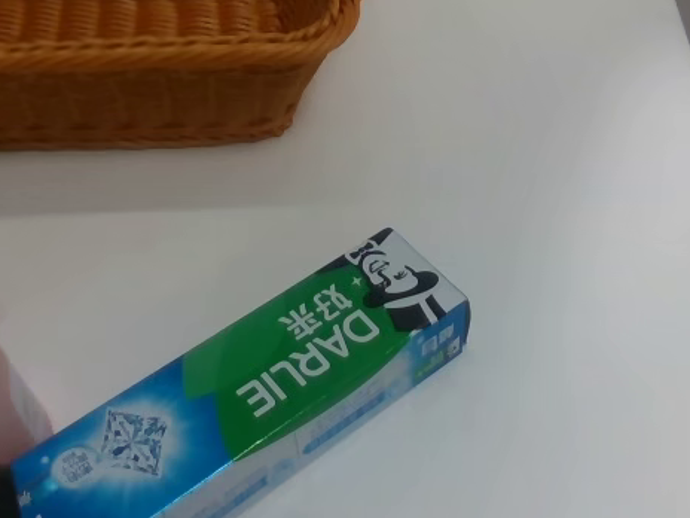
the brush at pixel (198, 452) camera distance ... can't see any brush
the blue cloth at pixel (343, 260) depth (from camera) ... blue cloth not visible
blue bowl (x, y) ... can't see any blue bowl
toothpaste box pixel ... (244, 411)
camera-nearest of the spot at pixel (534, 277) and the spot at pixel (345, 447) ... the spot at pixel (345, 447)
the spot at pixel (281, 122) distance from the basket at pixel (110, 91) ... 9.9 cm
